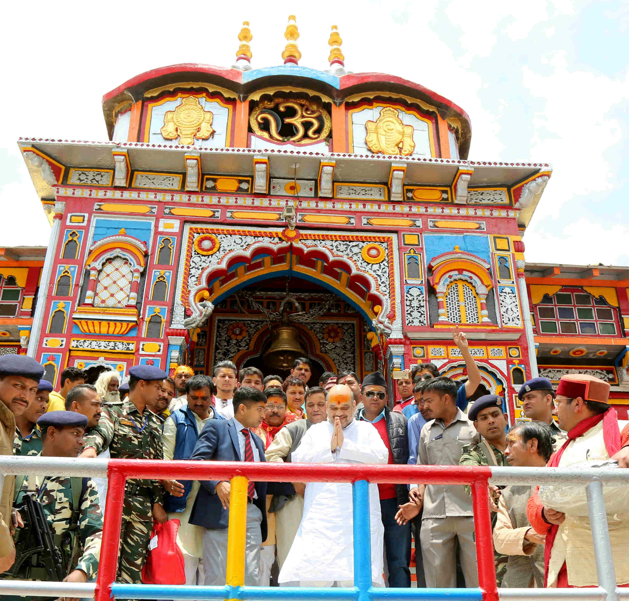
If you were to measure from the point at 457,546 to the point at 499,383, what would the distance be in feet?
18.1

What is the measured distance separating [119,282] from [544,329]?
7.61 m

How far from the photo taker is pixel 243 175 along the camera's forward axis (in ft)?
35.5

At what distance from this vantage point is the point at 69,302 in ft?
32.1

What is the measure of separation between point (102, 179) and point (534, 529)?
9109 mm

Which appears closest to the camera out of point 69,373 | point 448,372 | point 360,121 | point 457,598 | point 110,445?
point 457,598

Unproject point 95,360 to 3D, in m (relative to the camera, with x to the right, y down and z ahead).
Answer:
(-3.08, 0.85, 9.48)

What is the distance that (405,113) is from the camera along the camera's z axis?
39.1 feet

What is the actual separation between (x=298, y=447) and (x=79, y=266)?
21.9 ft

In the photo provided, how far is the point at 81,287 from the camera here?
9.95 m

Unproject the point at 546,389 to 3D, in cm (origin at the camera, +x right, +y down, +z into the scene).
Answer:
(167, 64, 482)

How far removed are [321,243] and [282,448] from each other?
589 centimetres

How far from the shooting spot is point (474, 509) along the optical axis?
2.51 m

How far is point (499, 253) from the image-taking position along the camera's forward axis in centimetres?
1062

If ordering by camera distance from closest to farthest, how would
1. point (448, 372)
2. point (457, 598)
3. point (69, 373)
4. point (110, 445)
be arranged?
point (457, 598) → point (110, 445) → point (69, 373) → point (448, 372)

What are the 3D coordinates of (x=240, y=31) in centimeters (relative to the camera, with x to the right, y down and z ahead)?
(-144, -525, 1312)

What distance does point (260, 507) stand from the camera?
4.36 metres

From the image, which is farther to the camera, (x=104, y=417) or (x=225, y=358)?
(x=225, y=358)

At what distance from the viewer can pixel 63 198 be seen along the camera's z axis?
10461mm

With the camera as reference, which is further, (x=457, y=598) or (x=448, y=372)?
(x=448, y=372)

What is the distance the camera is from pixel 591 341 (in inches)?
484

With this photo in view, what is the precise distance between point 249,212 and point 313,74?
2.95 m

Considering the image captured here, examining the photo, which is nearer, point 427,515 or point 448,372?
point 427,515
